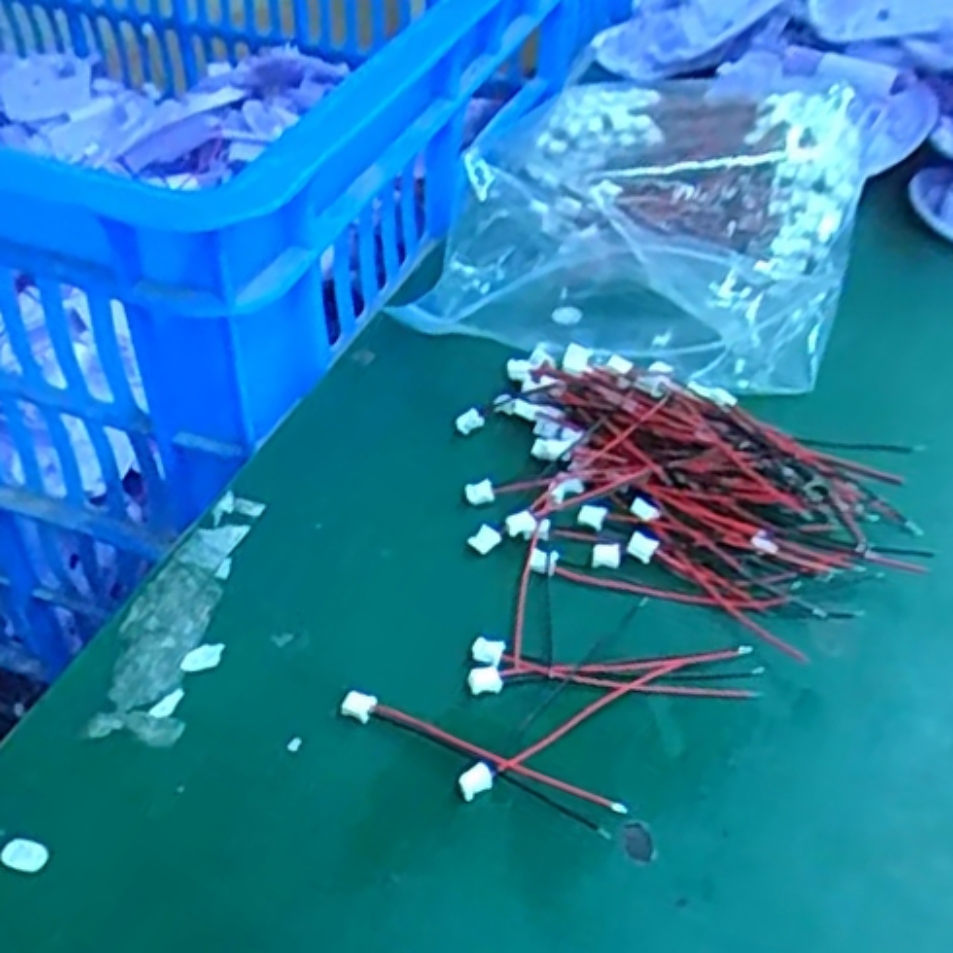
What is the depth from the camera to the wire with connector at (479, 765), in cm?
25.7
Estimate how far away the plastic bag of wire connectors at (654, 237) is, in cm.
39.5
